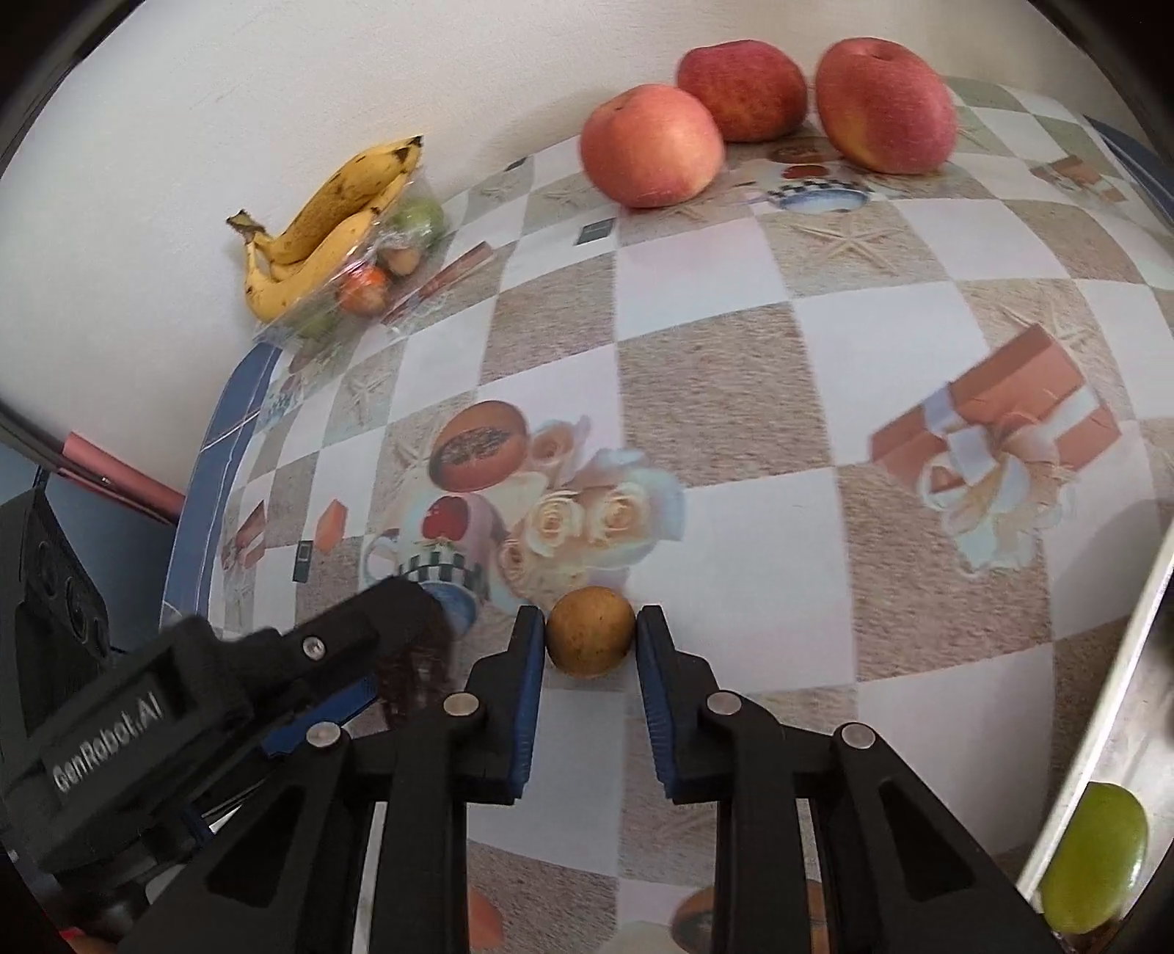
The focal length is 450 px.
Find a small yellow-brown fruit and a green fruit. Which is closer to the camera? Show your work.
Small yellow-brown fruit: pixel (593, 621), depth ≈ 11.6 cm
Green fruit: pixel (422, 216), depth ≈ 27.0 cm
Depths: 11.6 < 27.0
Closer: small yellow-brown fruit
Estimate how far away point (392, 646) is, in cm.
10.4
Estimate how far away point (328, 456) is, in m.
0.243
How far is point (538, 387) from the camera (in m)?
0.177
